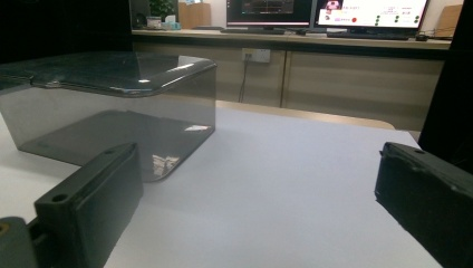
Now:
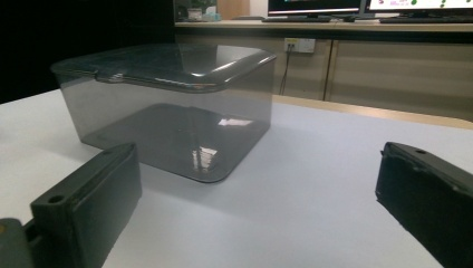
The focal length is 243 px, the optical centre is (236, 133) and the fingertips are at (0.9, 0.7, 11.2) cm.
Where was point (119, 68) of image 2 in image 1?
[56, 74]
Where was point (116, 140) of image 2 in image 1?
[59, 146]
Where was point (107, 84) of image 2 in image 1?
[45, 89]
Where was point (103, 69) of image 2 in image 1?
[39, 75]
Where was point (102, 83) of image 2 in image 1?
[39, 88]
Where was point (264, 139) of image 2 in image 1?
[209, 141]
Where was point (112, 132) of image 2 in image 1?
[54, 139]
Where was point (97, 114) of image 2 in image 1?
[36, 120]
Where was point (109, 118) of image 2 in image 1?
[49, 124]
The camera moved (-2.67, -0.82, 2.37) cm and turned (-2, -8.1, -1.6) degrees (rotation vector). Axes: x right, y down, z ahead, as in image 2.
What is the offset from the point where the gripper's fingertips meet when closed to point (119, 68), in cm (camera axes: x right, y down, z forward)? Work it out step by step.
Match in image 1: (56, 74)
Lens distortion: small, but there's too little parallax to triangulate reliably
Estimated depth ≈ 23.7 cm
Right of the camera = (x - centre x) × depth / focal length = (119 - 236) × 23.7 / 243 = -11.4 cm
Down from the camera = (y - centre y) × depth / focal length = (68 - 133) × 23.7 / 243 = -6.3 cm
From the fingertips = (right, down, depth) - fingertips = (-11.4, -6.3, 23.7) - (0.9, 0.7, 11.2) = (-12.3, -7.0, 12.5) cm
Between the fingers? no
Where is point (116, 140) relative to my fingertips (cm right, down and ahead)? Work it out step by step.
Match in image 1: (59, 146)
Lens distortion: small, but there's too little parallax to triangulate reliably
Estimated depth ≈ 27.9 cm
Right of the camera = (x - centre x) × depth / focal length = (116 - 236) × 27.9 / 243 = -13.8 cm
Down from the camera = (y - centre y) × depth / focal length = (140 - 133) × 27.9 / 243 = 0.8 cm
From the fingertips = (right, down, depth) - fingertips = (-13.8, 0.8, 27.9) - (0.9, 0.7, 11.2) = (-14.7, 0.1, 16.7) cm
Between the fingers? no
